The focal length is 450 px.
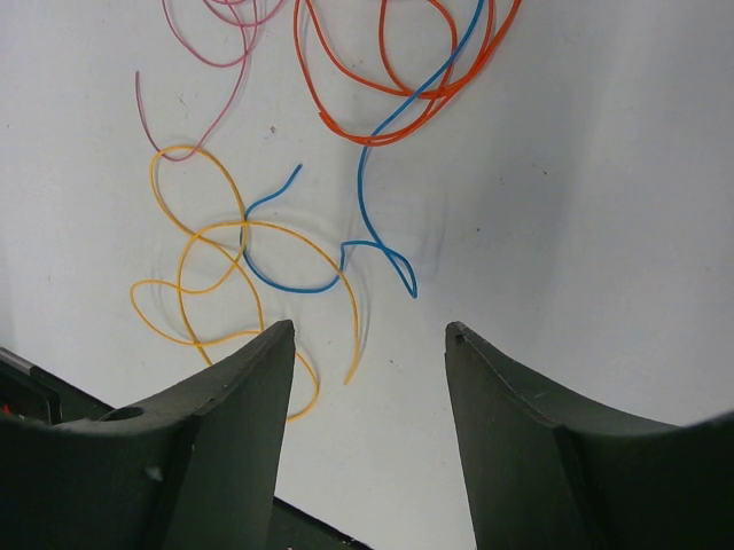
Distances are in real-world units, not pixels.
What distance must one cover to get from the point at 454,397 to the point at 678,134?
136 millimetres

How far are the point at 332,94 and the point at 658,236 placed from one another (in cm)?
16.5

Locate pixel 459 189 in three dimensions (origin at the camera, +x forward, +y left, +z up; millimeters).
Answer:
(213, -41, 42)

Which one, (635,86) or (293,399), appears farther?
(293,399)

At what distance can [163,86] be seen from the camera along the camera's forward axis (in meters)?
0.275

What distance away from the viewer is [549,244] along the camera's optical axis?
0.201 meters

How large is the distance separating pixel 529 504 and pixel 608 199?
0.504 feet

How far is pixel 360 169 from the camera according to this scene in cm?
23.0

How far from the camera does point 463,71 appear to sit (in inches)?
7.82

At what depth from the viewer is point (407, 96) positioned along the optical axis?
0.213 meters

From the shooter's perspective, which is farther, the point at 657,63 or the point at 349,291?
the point at 349,291

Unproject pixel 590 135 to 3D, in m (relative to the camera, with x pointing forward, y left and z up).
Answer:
(0.184, -0.090, 0.059)

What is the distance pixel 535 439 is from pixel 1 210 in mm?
474

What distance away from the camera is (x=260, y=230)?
10.54 inches

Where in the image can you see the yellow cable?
[219,276]

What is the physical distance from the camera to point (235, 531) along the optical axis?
8.8 cm

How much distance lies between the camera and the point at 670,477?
0.042 metres

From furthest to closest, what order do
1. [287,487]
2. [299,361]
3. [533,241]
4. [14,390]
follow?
[14,390] > [287,487] > [299,361] > [533,241]
